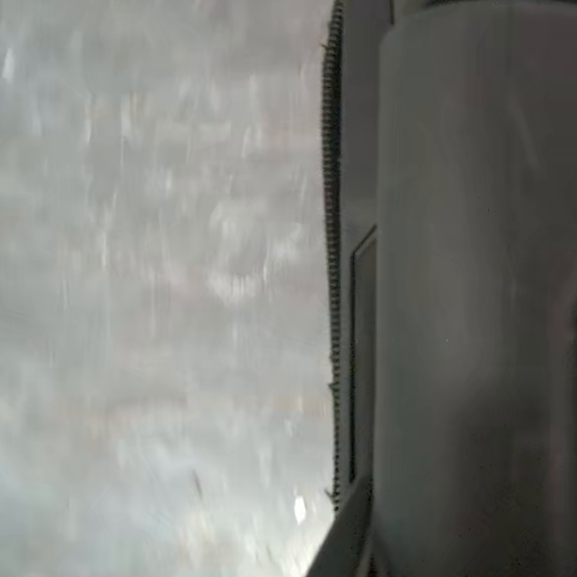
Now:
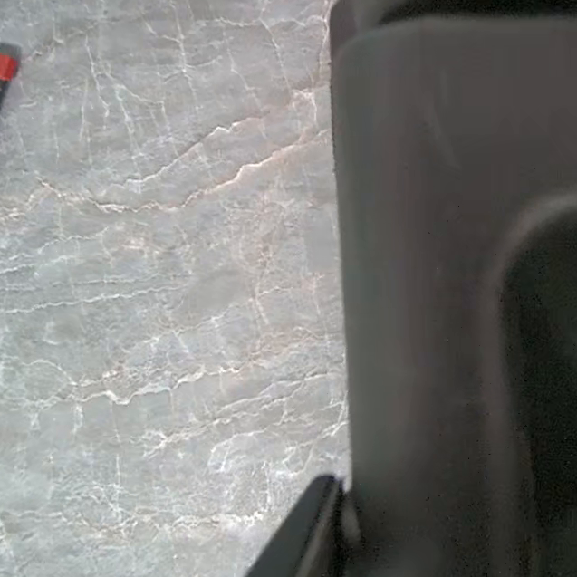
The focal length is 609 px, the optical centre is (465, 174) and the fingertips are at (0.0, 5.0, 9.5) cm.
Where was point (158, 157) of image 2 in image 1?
out of view
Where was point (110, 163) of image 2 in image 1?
out of view
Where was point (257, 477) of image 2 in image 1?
[258, 248]
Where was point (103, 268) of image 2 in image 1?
out of view
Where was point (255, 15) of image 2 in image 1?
out of view
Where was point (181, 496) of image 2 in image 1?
[173, 246]
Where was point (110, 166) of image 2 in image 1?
out of view
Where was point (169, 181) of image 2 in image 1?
out of view
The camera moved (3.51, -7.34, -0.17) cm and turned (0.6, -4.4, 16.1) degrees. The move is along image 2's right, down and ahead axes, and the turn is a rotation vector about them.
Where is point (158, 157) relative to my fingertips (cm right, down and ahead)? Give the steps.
Same point in image 1: out of view, so can't triangulate
Depth ≈ 28.8 cm
Right of the camera = (x - centre x) * depth / focal length = (158 - 465) * 28.8 / 609 = -14.5 cm
Down from the camera = (y - centre y) * depth / focal length = (157 - 174) * 28.8 / 609 = -0.8 cm
Offset = (right, down, depth) - fingertips = (-14.5, -0.8, 28.8) - (0.0, 5.0, 9.5) = (-14.5, -5.8, 19.3) cm
Would the fingertips close on that exact spot? no
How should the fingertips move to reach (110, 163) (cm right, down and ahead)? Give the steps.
Same point in image 1: out of view, so can't triangulate
Depth ≈ 28.9 cm
Right of the camera = (x - centre x) * depth / focal length = (110 - 465) * 28.9 / 609 = -16.8 cm
Down from the camera = (y - centre y) * depth / focal length = (163 - 174) * 28.9 / 609 = -0.5 cm
Offset = (right, down, depth) - fingertips = (-16.8, -0.5, 28.9) - (0.0, 5.0, 9.5) = (-16.8, -5.5, 19.4) cm
Would the fingertips close on that exact spot? no
